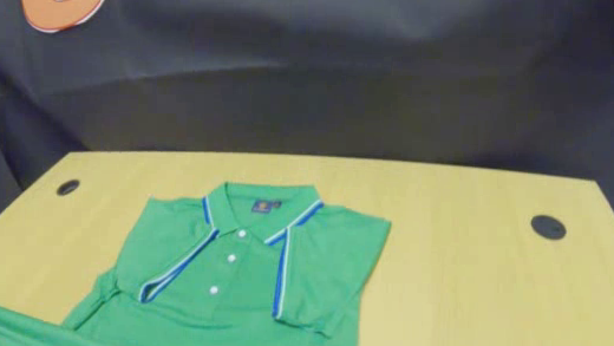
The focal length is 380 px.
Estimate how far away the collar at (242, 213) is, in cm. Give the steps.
Actual size: about 16.2 cm
Edge pixels: (203, 212), (311, 215)
Apparent size = sqrt((311 - 203)^2 + (215 - 212)^2) = 108 px
Distance from the camera = focal length * actual size / apparent size = 380 * 16.2 / 108 = 57.0 cm
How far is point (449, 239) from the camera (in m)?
0.47
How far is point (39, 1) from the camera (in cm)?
50.6
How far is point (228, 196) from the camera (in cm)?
58.8
